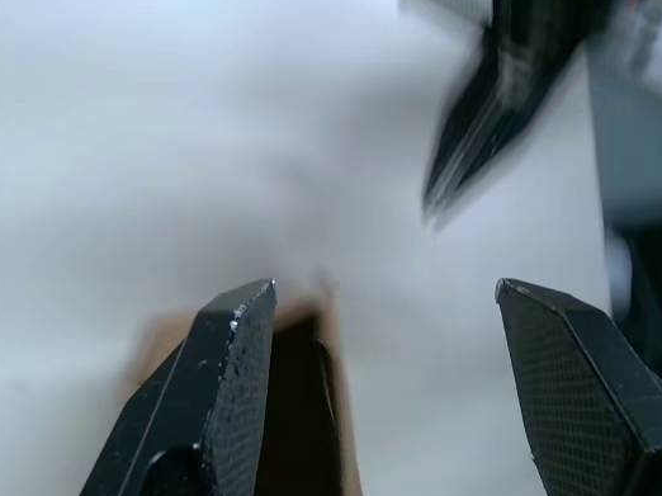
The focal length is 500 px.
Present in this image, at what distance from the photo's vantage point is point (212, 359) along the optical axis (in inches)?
2.61

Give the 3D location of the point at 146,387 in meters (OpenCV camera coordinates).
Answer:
(-0.023, 0.018, 0.064)

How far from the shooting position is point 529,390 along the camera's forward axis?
85mm

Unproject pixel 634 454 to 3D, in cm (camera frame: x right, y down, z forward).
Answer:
(3.5, 2.4, 5.6)

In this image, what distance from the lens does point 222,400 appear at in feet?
0.209

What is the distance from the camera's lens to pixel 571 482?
69mm

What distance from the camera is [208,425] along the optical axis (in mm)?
59

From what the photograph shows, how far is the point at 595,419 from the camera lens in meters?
0.062

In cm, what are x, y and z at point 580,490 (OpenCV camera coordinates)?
(3.4, 3.3, 6.6)

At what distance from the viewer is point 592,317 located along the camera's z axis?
0.071 metres

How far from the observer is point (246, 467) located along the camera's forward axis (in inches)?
2.86

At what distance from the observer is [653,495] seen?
0.057 m
